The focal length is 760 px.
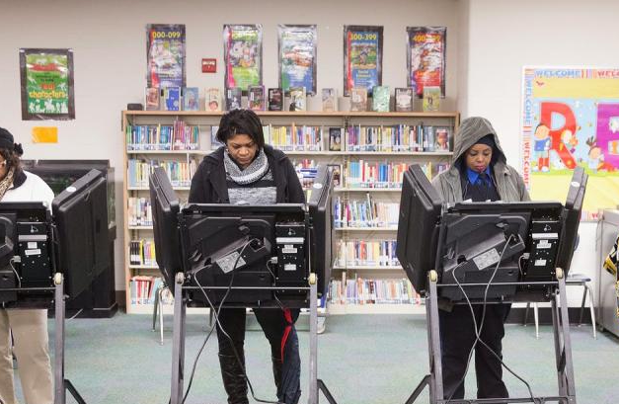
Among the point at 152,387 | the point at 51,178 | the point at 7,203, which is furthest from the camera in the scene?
the point at 51,178

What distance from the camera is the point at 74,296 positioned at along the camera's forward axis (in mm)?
3226

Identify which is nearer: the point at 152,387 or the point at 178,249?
the point at 178,249

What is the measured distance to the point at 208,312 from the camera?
21.5 ft

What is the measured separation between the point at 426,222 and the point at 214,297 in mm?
922

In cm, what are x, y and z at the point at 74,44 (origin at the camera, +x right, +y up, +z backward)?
(-210, 141, -707)

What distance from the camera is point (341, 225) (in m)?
6.69

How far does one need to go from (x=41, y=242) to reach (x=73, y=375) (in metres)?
2.13

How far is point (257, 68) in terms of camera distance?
7.01 metres

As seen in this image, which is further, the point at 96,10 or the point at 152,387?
the point at 96,10

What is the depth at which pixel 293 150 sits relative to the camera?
6.69 m

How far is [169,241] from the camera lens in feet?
10.2

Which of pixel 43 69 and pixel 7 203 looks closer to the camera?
pixel 7 203

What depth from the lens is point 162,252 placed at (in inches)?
125

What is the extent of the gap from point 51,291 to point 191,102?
146 inches

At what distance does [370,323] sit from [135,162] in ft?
8.08

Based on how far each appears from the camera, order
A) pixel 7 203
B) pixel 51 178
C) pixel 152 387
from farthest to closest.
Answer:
pixel 51 178 → pixel 152 387 → pixel 7 203

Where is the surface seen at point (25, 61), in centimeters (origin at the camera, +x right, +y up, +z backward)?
(-254, 125, -708)

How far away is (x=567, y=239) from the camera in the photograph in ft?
10.3

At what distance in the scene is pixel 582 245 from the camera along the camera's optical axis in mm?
6311

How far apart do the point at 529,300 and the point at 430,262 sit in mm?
487

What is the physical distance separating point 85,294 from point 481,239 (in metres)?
4.46

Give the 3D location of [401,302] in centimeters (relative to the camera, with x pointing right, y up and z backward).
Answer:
(82, -90, -673)
